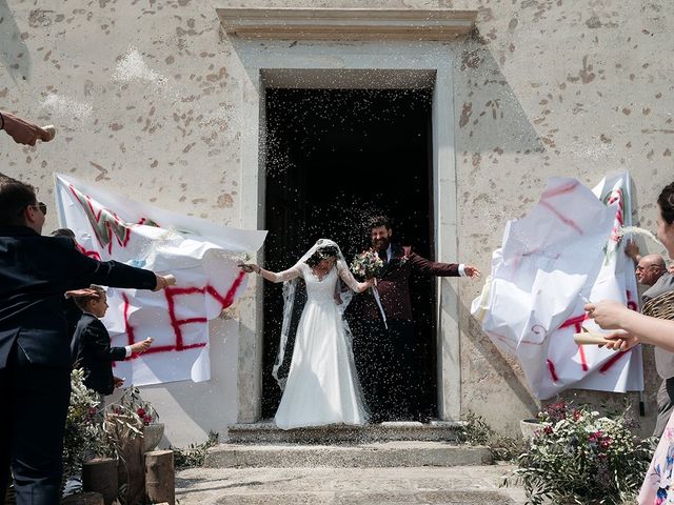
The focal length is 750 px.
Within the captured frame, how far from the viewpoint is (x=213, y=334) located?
6.17 metres

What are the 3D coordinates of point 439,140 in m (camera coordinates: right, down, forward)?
(0.88, -0.96, 6.39)

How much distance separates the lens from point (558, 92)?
20.7ft

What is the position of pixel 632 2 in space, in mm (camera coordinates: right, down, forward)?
(2523, -2136, 6367)

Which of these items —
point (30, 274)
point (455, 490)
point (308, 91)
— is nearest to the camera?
point (30, 274)

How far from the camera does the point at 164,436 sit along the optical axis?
602cm

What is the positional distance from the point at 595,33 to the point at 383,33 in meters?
1.80

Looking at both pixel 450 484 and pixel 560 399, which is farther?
pixel 560 399

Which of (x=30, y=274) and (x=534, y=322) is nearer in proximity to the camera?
(x=30, y=274)

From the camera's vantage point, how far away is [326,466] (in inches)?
217

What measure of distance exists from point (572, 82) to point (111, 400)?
472 cm

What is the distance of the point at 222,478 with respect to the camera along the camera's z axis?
5156 millimetres

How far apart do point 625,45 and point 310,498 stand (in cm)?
457

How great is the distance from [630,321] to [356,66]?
16.3 feet

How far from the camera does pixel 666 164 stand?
6.22 metres

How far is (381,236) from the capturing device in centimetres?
646

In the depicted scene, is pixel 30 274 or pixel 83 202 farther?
pixel 83 202

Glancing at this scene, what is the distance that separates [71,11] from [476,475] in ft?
16.7

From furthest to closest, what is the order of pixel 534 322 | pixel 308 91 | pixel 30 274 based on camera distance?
pixel 308 91
pixel 534 322
pixel 30 274

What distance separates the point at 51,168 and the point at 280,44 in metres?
2.24

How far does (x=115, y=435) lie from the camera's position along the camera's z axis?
4.05 meters

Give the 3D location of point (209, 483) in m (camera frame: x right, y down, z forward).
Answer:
(-0.85, 1.54, 4.97)

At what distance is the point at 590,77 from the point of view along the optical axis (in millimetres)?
6316
